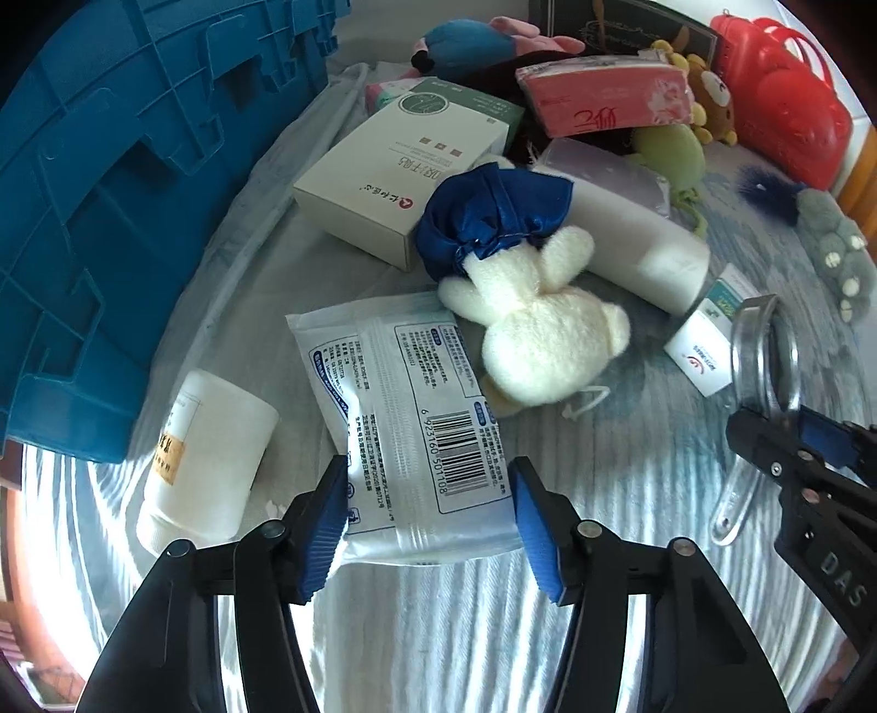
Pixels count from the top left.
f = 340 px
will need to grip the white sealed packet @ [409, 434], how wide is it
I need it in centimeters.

Best guess: 5.6 centimeters.

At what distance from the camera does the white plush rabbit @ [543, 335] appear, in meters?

About 0.109 meters from the camera.

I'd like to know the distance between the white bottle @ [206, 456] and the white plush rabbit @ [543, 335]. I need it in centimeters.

Somewhere around 13.1 centimeters.

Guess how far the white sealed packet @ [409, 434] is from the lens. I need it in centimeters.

Close to 10.8 centimeters.

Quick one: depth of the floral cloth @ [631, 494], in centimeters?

Around 11.8 centimeters.

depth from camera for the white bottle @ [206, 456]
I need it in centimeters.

Roughly 10.5 centimeters from the viewpoint.

